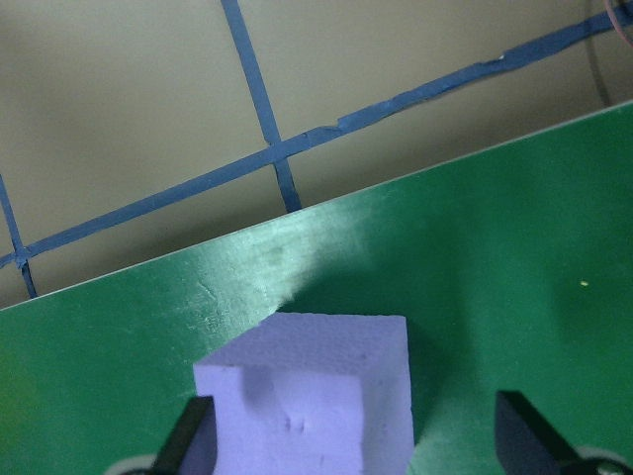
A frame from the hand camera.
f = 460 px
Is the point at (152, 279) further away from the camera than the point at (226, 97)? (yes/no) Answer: No.
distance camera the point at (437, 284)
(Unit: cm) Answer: 17.9cm.
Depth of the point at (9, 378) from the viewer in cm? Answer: 28.2cm.
